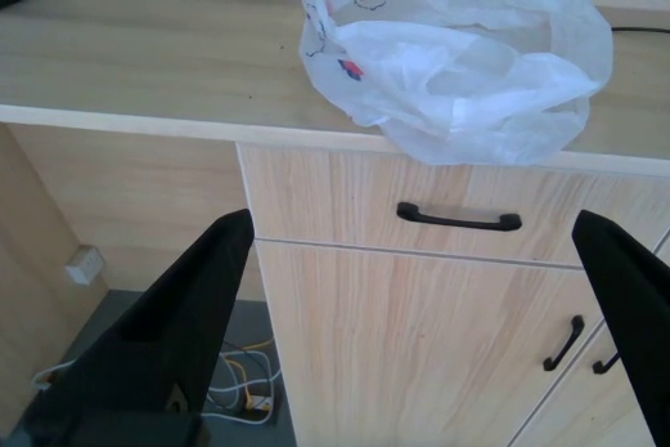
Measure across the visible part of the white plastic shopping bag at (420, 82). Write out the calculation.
Actual size ≈ 23.7 cm
Endpoints: (313, 82), (605, 82)
Size in pixels = 605 − 313 = 292 px
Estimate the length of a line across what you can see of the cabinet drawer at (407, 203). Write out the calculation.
Actual size ≈ 43.4 cm
Endpoints: (250, 190), (669, 226)
Size in pixels = √((669 − 250)² + (226 − 190)²) = 421 px
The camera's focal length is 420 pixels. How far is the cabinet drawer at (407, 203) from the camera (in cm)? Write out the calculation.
Distance from the camera = focal length × actual size ÷ size in pixels = 420 × 43.4 ÷ 421 = 43.3 cm
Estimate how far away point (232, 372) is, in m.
1.145
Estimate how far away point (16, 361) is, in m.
1.080
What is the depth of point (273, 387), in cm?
112.0
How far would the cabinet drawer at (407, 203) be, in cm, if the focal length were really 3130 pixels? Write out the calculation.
Distance from the camera = focal length × actual size ÷ size in pixels = 3130 × 43.4 ÷ 421 = 322.7 cm
